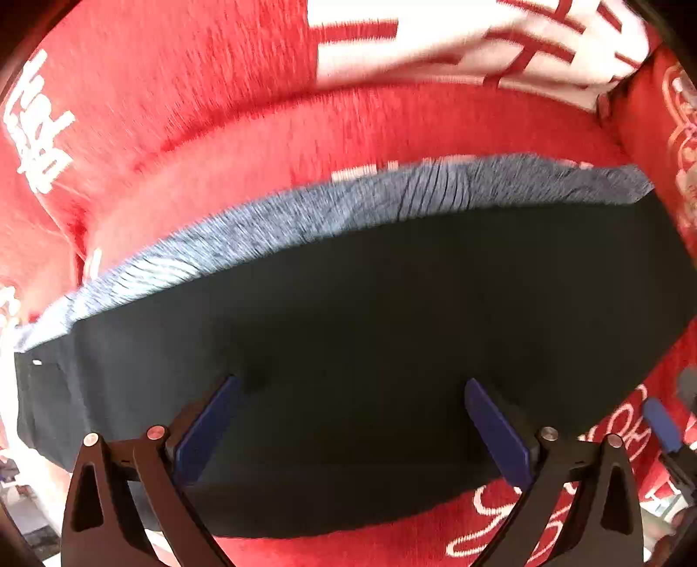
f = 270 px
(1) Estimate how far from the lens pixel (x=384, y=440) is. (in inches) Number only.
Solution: 4.6
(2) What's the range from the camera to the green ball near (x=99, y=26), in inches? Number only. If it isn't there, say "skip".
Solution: skip
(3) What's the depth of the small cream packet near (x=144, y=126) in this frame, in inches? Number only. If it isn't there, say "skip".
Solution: skip
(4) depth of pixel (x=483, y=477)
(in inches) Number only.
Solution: 4.2
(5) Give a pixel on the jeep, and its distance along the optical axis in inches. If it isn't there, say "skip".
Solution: skip
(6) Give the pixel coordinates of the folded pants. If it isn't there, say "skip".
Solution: (x=370, y=349)
